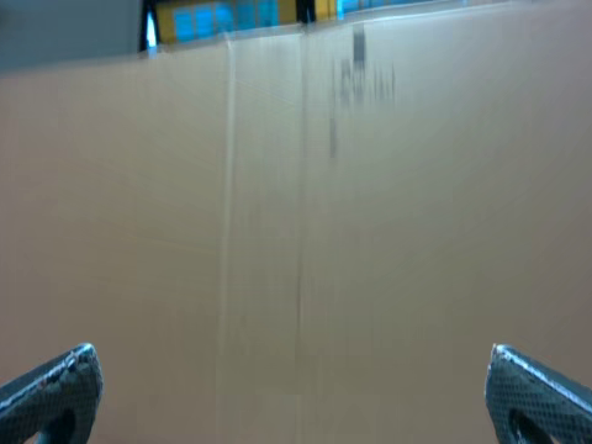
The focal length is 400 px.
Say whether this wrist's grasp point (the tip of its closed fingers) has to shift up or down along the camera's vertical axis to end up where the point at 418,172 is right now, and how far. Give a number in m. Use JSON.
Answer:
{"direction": "up", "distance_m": 0.114}

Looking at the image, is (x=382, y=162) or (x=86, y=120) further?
(x=86, y=120)

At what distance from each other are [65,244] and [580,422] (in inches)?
35.93

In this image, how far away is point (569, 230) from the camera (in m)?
0.574

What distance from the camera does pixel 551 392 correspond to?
2.85 inches

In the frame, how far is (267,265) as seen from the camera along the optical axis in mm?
690

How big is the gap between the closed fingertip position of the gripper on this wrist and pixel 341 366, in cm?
58.6

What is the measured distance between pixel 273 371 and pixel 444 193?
403mm

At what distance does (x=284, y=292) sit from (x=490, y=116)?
431mm

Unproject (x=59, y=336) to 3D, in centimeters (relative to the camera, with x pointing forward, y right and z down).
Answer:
(79.4, -47.5, 22.9)

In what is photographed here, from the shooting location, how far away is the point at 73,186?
2.708 ft

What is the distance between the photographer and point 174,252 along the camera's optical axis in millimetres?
741

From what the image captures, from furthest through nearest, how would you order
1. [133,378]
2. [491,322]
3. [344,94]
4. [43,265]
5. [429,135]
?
[43,265], [133,378], [344,94], [429,135], [491,322]

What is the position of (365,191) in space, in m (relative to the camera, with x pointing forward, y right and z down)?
(0.658, 0.114, -0.050)

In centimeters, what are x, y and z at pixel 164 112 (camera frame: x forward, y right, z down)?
(77.9, -25.7, -21.4)

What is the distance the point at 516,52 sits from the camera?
616 millimetres

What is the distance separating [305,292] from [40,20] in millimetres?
3333

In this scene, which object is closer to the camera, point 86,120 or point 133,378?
point 133,378

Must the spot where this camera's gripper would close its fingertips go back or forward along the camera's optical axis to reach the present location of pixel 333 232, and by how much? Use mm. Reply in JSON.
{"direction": "forward", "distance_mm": 570}

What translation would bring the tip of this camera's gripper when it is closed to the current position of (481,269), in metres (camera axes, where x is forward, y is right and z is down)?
(0.505, 0.279, 0.036)

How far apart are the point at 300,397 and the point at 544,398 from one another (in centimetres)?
63.4

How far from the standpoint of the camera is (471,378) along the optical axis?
590 mm

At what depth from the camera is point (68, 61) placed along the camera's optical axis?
2767 millimetres

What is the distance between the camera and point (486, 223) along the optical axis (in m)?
0.605

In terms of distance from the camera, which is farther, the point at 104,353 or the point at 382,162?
the point at 104,353

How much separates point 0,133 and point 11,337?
46.2cm

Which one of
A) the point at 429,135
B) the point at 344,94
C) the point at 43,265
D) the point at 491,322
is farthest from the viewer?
the point at 43,265
